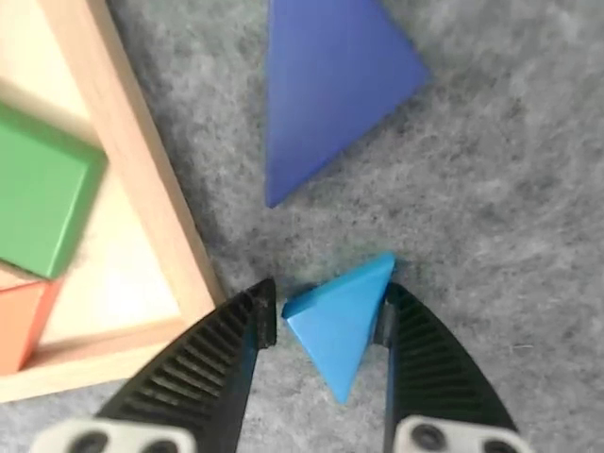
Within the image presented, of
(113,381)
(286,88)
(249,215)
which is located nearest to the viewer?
(286,88)

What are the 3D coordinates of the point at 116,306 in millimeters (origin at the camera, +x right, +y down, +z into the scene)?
(-54, 25, 127)

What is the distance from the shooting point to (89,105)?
98mm

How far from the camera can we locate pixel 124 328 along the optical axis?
0.429ft

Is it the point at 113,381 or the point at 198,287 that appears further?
the point at 113,381

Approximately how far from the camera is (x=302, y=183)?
100 mm

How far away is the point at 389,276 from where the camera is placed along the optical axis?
0.114 m

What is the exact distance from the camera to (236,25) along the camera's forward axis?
0.306 feet

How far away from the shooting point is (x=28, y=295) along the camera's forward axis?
11.7cm

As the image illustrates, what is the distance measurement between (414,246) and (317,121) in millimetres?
44

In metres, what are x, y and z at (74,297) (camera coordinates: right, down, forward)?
(-0.066, 0.022, 0.126)

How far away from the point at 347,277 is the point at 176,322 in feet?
0.172

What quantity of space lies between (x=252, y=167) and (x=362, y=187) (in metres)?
0.028

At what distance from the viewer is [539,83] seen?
9.5 cm

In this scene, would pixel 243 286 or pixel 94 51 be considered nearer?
pixel 94 51

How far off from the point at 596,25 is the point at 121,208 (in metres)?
0.118

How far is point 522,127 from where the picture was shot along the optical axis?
0.099 meters

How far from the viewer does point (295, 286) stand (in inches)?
4.80

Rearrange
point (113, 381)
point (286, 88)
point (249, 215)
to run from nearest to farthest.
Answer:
point (286, 88)
point (249, 215)
point (113, 381)

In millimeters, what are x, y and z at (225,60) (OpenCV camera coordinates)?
(-16, -36, 97)

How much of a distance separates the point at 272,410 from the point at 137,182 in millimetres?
87

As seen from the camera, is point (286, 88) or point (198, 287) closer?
point (286, 88)

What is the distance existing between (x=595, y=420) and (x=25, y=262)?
17.5cm
